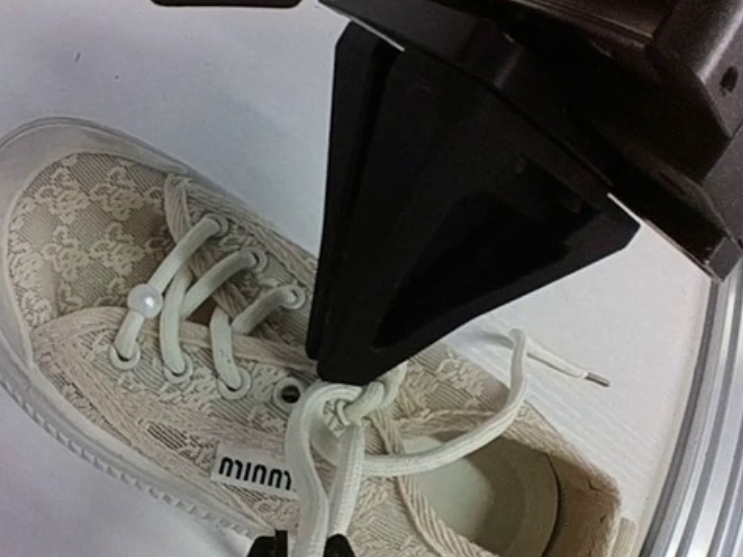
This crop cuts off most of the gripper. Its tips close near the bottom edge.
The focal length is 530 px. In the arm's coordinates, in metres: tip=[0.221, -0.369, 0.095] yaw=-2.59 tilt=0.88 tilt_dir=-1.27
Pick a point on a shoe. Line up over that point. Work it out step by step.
Shoe: pixel (100, 244)
Where the gripper would land: (307, 551)
Gap right in the picture: about -0.052 m
Gap up in the picture: about 0.085 m
Picture right, in the arm's axes = (cos(yaw), sin(yaw)) = (cos(-2.59), sin(-2.59)) = (-0.852, -0.524)
Picture up, in the arm's axes = (-sin(yaw), cos(yaw)) = (0.524, -0.852)
Move = gap right * picture right + gap up * picture up = -0.052 * (-0.852, -0.524) + 0.085 * (0.524, -0.852) = (0.089, -0.045) m
New position = tip + move = (0.221, -0.369) + (0.089, -0.045) = (0.310, -0.414) m
Distance to move = sqrt(0.089^2 + (-0.045)^2) = 0.100 m
Lined up already (within 0.02 m)? 0.100 >= 0.02, so no
